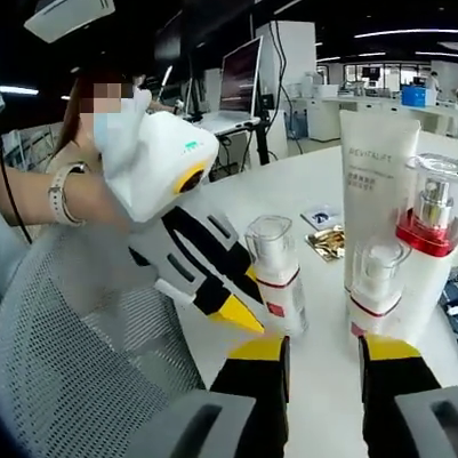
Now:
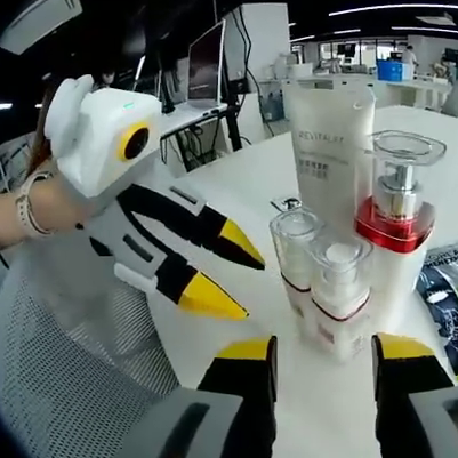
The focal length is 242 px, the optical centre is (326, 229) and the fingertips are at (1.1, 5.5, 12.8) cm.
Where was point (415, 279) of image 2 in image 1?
[442, 285]
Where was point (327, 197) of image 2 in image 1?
[371, 206]
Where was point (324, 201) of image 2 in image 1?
[369, 210]
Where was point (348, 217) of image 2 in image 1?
[391, 224]
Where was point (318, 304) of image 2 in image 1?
[355, 299]
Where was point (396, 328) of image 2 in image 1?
[421, 332]
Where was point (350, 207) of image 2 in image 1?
[392, 215]
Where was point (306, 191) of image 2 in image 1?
[352, 201]
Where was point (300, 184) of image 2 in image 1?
[347, 195]
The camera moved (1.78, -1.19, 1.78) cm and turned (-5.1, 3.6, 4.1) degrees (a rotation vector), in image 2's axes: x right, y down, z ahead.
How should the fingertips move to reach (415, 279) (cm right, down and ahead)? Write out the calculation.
In image 1: (442, 285)
Lens distortion: too large to triangulate
Depth by eye ≈ 14.0 cm
Right of the camera ≈ 5.5 cm
Down from the camera ≈ 3.1 cm
Offset = (right, down, depth) - fingertips = (5.5, 3.1, 14.0) - (1.1, 5.5, 12.8) = (4.4, -2.4, 1.2) cm
Between the fingers? no
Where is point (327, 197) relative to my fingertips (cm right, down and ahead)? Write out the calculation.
In image 1: (371, 206)
Lens distortion: small
Without the rotation = (371, 206) rotated by (5.1, -3.6, -4.1) degrees = (353, 182)
Shift in x = 353 - 327 = 26 px
Pixels from centre = 353 - 326 = 27 px
Depth = (focal length × move right - pixels from centre × move ahead) / shift = (242 × 1.78 - 27 × 1.78) / 26 = (430.76 - 48.06) / 26 = 382.7 / 26 = 14.7 cm
Right of the camera = (x - centre x) × depth / focal length = (327 - 326) × 14.7 / 242 = 0.1 cm
Down from the camera = (y - centre y) × depth / focal length = (197 - 229) × 14.7 / 242 = -1.9 cm
Offset = (right, down, depth) - fingertips = (0.1, -1.9, 14.7) - (1.1, 5.5, 12.8) = (-1.0, -7.4, 1.9) cm
Between the fingers? no
